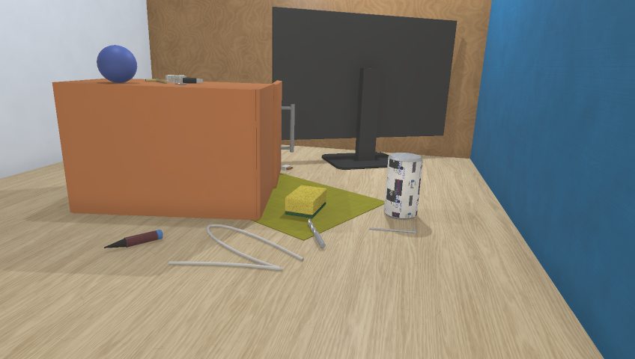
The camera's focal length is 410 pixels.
What's the depth of point (x=406, y=34) in this frame?
=> It's roughly 119.9 cm from the lens.
What's the depth of the can seen at (x=403, y=185) in this frame?
=> It's roughly 78.3 cm from the lens.
What's the depth of the marker seen at (x=138, y=239) in this frame?
=> It's roughly 65.2 cm from the lens.
What's the depth of the monitor seen at (x=362, y=78) in this frame?
=> It's roughly 117.3 cm from the lens.
